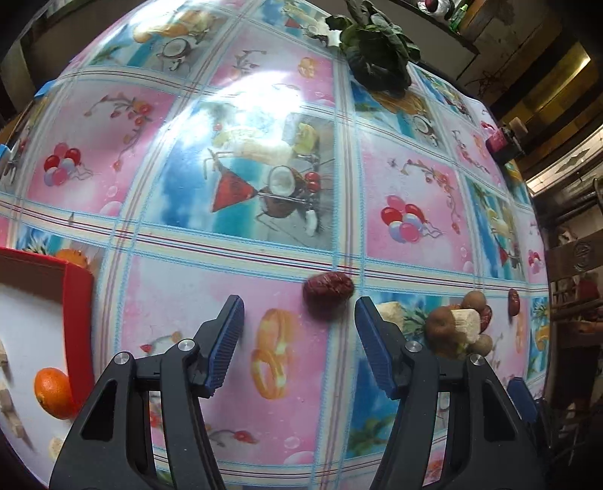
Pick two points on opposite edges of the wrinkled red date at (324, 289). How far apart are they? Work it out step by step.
Real span ≈ 3.0 cm
Edges: (303, 289), (354, 289)
Span in pixels = 354 - 303 = 51 px
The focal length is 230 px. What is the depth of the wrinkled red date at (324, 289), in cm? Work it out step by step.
Depth = focal length * real span / span in pixels = 230 * 3.0 / 51 = 13.5 cm
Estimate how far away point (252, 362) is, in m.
0.12
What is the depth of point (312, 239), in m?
0.15
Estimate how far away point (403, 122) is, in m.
0.22
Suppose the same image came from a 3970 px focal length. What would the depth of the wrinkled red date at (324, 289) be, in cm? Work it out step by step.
Depth = focal length * real span / span in pixels = 3970 * 3.0 / 51 = 233.5 cm
